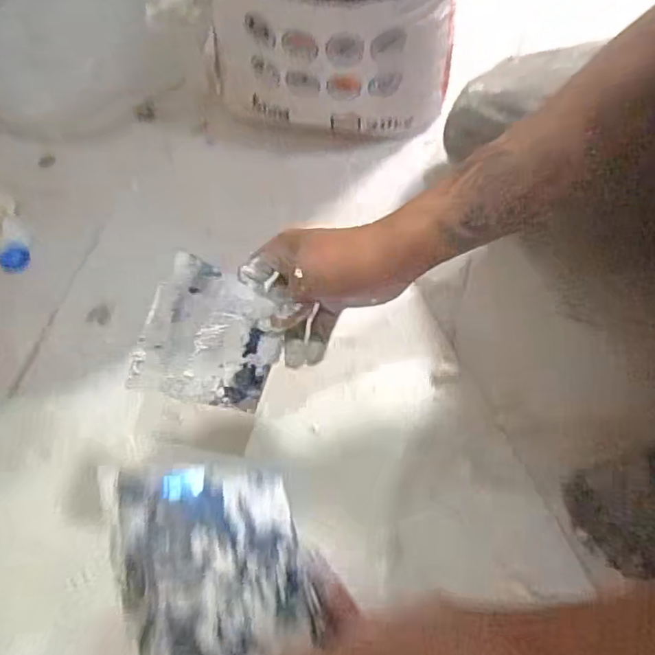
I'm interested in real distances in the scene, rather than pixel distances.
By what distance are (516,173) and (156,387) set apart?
28.7cm

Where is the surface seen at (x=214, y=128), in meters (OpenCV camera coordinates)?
(-0.136, -0.241, 0.663)

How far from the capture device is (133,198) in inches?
25.07

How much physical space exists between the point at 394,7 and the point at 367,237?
0.254 m

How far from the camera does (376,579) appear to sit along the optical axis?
1.432ft

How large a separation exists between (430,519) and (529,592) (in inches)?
3.66

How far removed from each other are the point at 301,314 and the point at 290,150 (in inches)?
13.08

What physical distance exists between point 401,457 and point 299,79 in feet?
1.265

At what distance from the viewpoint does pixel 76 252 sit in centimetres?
61.0

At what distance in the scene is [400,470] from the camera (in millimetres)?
482

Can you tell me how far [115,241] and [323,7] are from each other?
0.327 m

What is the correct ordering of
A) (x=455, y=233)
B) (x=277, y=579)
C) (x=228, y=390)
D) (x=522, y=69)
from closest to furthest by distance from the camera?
(x=277, y=579)
(x=455, y=233)
(x=228, y=390)
(x=522, y=69)

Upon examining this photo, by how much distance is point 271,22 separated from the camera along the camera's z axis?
0.506 metres

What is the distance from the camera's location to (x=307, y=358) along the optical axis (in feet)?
1.356

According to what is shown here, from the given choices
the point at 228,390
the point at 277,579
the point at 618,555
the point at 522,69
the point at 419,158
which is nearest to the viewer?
the point at 277,579

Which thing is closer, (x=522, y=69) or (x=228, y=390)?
(x=228, y=390)

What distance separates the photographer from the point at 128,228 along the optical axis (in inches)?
24.58

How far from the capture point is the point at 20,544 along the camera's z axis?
0.456 m

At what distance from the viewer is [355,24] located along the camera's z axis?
48.3cm

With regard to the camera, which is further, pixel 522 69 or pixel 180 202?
pixel 180 202

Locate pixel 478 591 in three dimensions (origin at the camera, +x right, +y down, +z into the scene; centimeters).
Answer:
(12.1, 21.1, 43.9)

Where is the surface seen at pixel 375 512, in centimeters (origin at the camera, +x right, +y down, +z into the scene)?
(4.0, 15.7, 46.5)

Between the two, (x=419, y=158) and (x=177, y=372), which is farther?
(x=419, y=158)
